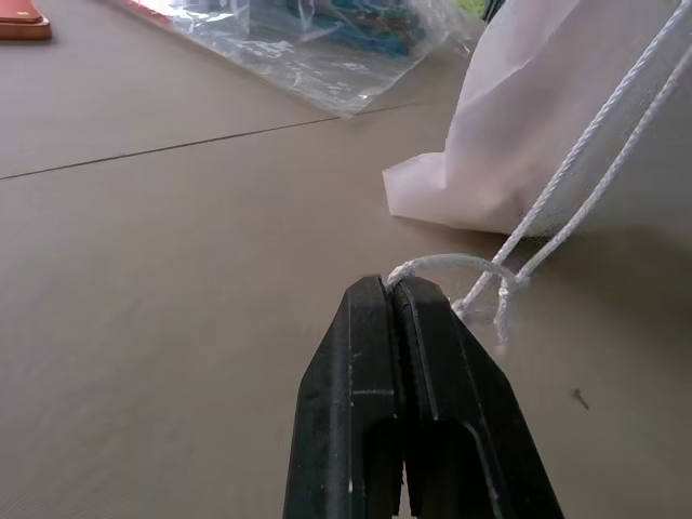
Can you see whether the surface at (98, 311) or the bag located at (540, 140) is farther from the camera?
The bag located at (540, 140)
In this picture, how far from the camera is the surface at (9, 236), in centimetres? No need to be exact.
15 centimetres
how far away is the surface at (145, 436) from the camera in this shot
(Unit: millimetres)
114 millimetres
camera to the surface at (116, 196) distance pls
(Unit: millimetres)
174 millimetres
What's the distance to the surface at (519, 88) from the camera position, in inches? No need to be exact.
8 inches
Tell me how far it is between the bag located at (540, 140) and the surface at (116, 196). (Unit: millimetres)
192 millimetres
